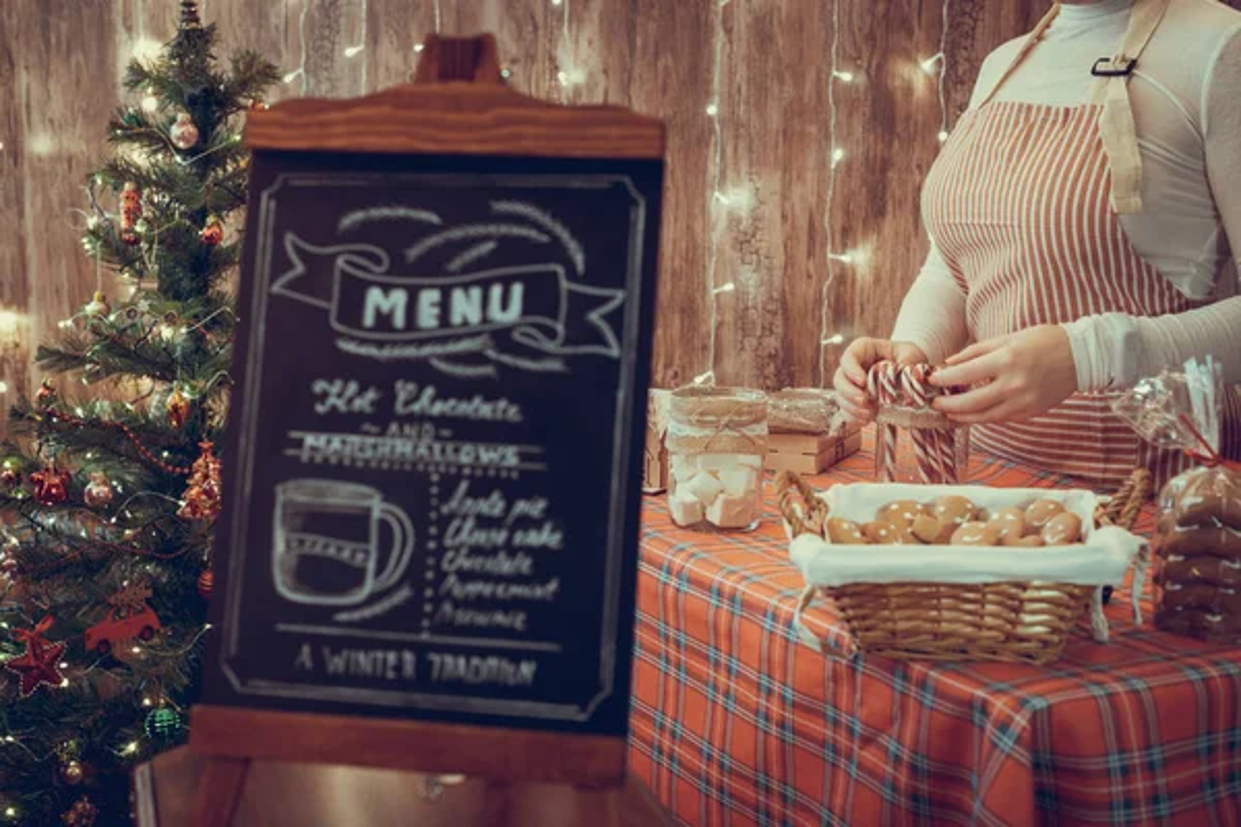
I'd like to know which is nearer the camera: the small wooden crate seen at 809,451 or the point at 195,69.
the small wooden crate seen at 809,451
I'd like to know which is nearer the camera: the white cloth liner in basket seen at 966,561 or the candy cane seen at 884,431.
the white cloth liner in basket
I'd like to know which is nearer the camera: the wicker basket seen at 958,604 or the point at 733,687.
the wicker basket seen at 958,604
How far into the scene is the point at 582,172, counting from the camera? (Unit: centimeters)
around 144.2 centimeters
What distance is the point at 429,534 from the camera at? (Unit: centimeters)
around 144.4 centimeters
